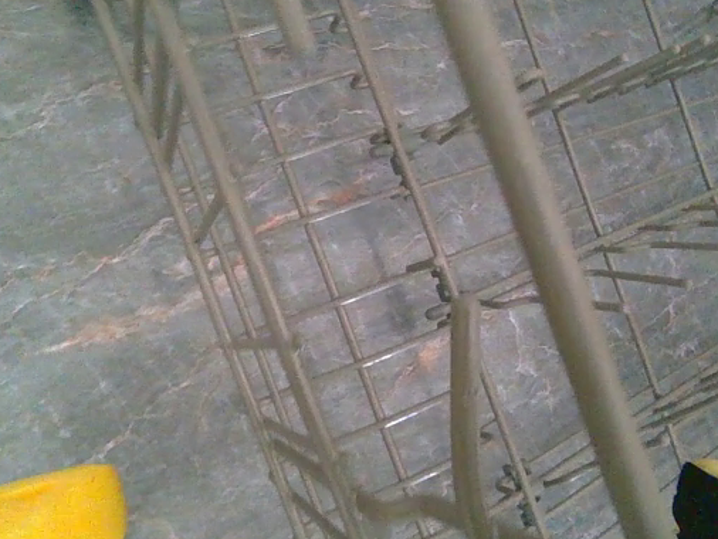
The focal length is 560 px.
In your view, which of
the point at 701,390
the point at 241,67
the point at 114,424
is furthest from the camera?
the point at 701,390

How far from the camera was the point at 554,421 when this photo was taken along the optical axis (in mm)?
332

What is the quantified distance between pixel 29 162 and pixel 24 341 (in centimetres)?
8.0

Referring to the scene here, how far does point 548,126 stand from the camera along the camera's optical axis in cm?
36.8

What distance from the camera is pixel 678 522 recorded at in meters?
0.089

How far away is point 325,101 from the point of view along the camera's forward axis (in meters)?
0.313

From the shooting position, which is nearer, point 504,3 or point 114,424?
point 114,424

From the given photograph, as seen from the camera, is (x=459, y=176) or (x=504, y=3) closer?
(x=459, y=176)

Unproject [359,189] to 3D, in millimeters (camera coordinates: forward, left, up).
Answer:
(312, -1, 44)

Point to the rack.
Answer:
(538,268)

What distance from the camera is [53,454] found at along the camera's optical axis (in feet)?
0.793

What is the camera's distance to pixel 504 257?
13.32 inches

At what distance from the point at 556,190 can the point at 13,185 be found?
0.994 feet

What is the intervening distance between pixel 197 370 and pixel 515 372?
0.181 metres

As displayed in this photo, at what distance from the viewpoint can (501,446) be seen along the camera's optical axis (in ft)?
1.038

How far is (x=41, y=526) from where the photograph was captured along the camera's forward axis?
0.077m

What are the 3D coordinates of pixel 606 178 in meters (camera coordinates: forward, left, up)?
(0.379, -0.172, 0.063)

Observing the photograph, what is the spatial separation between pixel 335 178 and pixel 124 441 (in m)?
0.166
